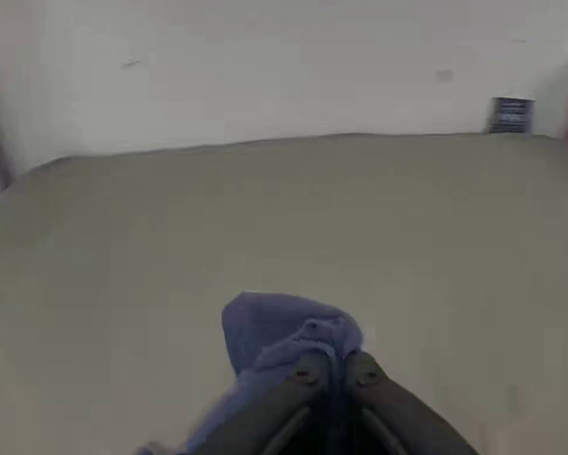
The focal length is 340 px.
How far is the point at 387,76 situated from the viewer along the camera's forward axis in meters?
0.916

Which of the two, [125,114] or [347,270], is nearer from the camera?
[347,270]

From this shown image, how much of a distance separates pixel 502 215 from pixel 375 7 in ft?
2.198

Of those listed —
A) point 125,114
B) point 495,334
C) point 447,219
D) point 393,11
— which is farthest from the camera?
point 125,114

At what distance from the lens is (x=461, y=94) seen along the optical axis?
94.5 centimetres

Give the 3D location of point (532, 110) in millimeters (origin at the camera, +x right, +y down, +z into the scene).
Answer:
(918, -445, 965)

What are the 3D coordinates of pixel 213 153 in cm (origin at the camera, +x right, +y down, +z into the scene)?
(-20.9, -21.1, 94.8)

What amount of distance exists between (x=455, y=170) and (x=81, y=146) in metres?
1.163

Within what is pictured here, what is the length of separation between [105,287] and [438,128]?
1.059 metres

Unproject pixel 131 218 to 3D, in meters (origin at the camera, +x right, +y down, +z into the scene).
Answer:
(-0.338, -0.018, 0.697)

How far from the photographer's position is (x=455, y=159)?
0.825m

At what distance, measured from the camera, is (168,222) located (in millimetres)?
674

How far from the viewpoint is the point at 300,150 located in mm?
918

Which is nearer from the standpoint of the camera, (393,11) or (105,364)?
(105,364)

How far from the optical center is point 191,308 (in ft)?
1.591

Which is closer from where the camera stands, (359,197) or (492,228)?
(492,228)

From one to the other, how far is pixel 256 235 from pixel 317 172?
0.904 ft

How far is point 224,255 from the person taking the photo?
57.8cm

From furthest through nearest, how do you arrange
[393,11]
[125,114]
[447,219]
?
[125,114]
[393,11]
[447,219]

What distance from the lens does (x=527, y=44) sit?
820mm

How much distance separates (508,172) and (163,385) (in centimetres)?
90.7

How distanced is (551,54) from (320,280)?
3.883 ft

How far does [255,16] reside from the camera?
0.809 metres
